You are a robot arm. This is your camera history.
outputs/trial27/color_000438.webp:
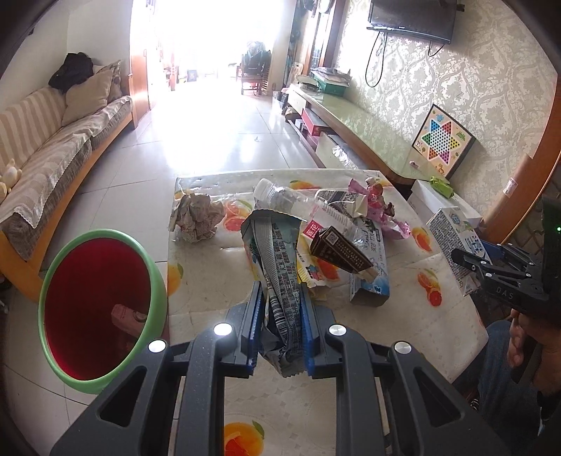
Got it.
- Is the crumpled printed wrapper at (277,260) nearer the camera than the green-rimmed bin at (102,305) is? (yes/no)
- Yes
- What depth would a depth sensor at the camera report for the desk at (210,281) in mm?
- 272 millimeters
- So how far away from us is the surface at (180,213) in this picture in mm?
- 285 millimeters
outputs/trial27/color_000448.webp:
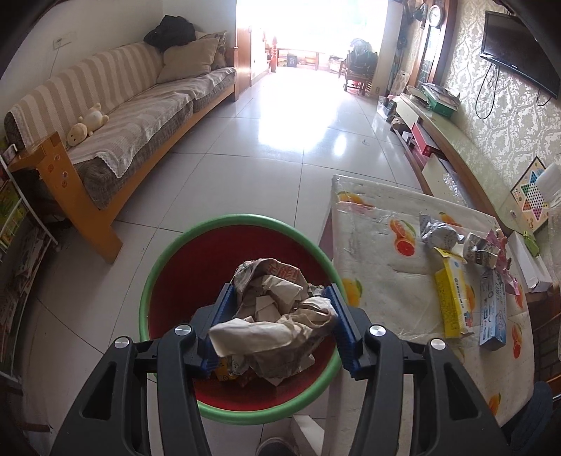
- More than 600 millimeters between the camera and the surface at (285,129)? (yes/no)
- Yes
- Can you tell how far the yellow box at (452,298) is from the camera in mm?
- 219 millimeters
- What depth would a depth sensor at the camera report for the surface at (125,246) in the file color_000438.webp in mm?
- 258 millimeters
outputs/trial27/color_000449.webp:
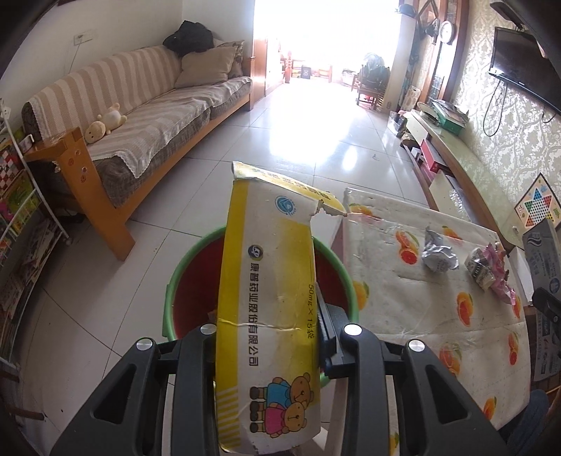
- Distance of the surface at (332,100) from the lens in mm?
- 2460 millimeters
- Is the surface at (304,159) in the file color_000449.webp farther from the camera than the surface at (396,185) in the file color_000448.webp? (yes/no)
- Yes
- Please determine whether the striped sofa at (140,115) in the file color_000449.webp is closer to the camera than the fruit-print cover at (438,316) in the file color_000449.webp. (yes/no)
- No
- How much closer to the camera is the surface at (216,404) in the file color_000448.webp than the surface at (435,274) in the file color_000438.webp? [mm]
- 176 millimeters
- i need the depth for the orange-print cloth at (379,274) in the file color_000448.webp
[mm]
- 273 millimeters
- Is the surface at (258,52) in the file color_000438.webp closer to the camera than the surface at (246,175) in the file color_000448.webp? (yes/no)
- No
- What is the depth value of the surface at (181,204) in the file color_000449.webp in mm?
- 969 millimeters
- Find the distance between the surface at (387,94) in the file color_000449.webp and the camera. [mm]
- 2205 millimeters
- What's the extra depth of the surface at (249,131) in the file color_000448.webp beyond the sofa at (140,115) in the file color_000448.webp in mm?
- 644 millimeters
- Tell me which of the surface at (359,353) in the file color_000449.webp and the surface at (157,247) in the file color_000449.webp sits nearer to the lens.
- The surface at (359,353) in the file color_000449.webp
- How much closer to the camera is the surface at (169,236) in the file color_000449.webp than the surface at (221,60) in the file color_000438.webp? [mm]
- 2304 millimeters
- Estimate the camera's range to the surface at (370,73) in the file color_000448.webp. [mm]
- 2073 millimeters
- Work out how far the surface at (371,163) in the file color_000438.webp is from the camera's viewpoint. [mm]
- 804 millimeters
